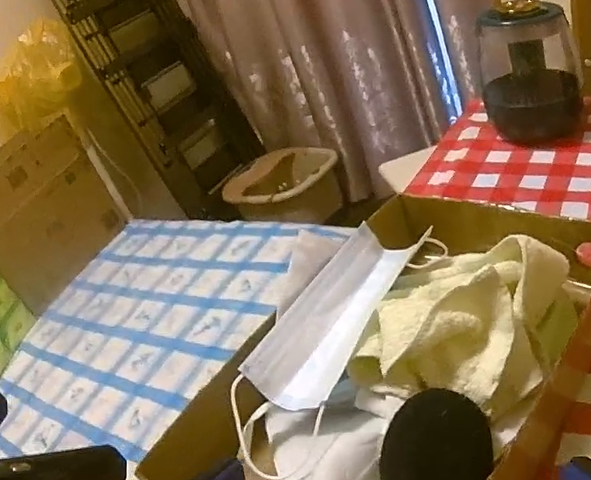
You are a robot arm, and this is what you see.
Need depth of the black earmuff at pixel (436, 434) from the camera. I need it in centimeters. 31.2 centimeters
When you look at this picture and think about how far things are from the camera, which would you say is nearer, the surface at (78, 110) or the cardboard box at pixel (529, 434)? the cardboard box at pixel (529, 434)
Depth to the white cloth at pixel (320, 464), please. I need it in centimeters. 33.0 centimeters
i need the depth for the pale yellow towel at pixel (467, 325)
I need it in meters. 0.333 meters
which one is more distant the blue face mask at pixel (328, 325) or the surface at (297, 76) the surface at (297, 76)
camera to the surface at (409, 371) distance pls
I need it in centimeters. 34.4 centimeters
